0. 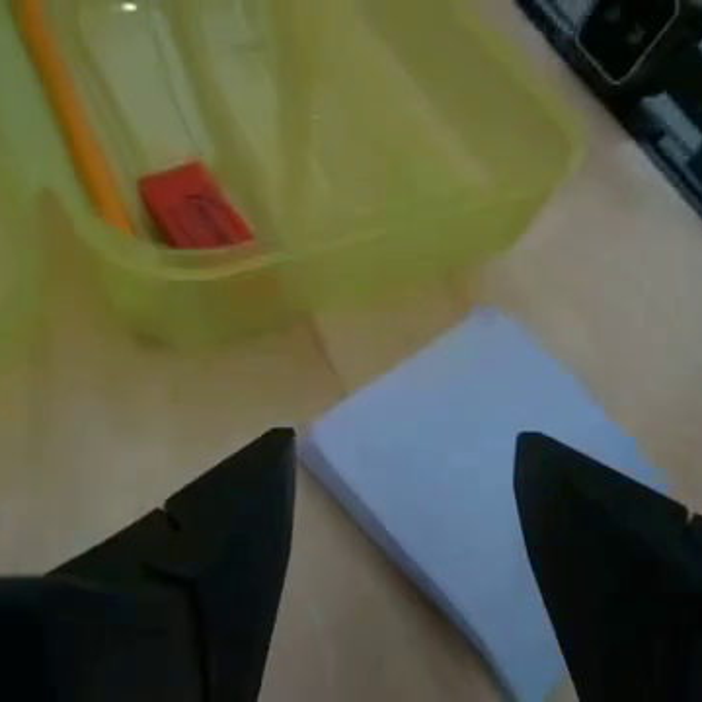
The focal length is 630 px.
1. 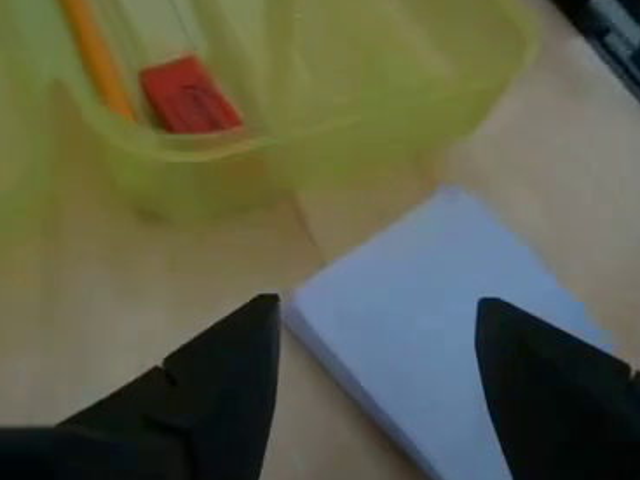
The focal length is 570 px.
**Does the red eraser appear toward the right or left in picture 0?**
left

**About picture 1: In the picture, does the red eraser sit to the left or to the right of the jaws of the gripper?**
left

